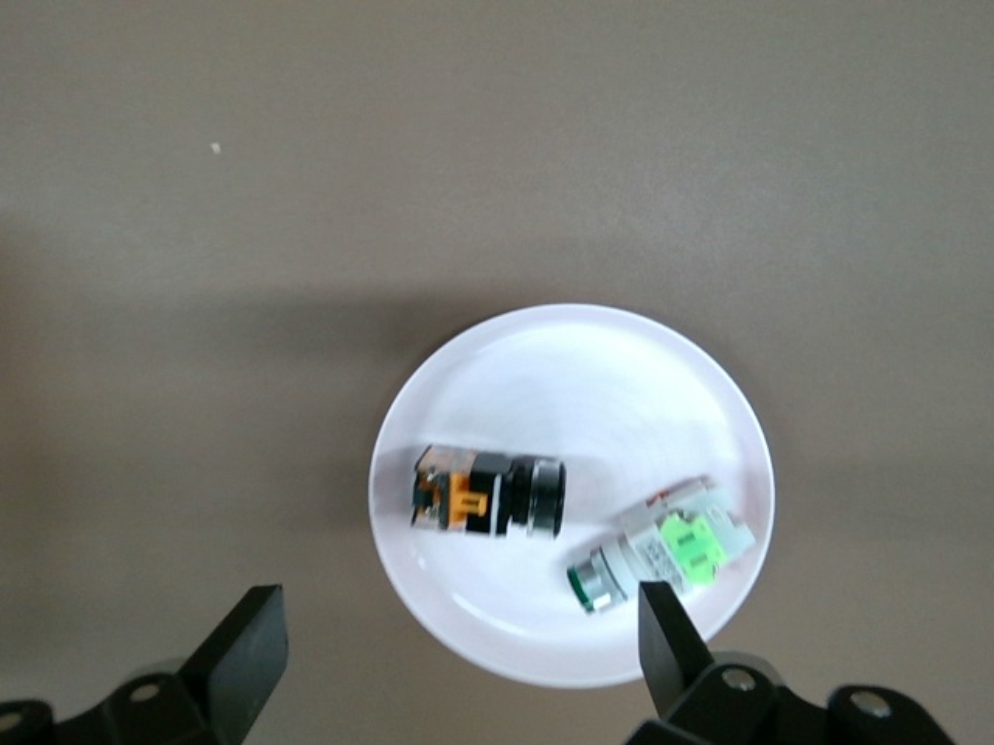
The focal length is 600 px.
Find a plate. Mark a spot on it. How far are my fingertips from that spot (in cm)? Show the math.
Where the fingertips would meet: at (460, 593), depth ≈ 16.4 cm
Plate: at (598, 388), depth ≈ 27.7 cm
Forward = object depth - fingertip depth = 27.7 - 16.4 = 11.3 cm
Right of the fingertips ≈ 5.6 cm
Down from the fingertips ≈ -5.3 cm
Total distance = √(forward² + right² + down²) = √(11.3² + 5.6² + (-5.3)²) = 13.7 cm
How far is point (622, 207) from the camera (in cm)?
26.8
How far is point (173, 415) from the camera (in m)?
0.303
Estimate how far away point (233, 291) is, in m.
0.290
